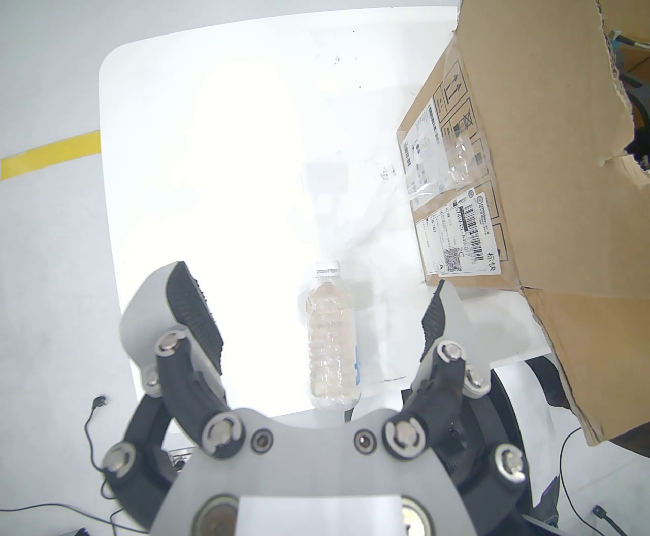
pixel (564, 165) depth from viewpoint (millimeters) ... 124
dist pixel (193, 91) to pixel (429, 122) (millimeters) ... 334
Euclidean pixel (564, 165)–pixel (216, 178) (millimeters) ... 363
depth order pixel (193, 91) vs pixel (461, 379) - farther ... pixel (193, 91)
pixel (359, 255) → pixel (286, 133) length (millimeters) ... 208
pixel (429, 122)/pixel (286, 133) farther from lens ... pixel (286, 133)
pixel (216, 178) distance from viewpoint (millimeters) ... 342
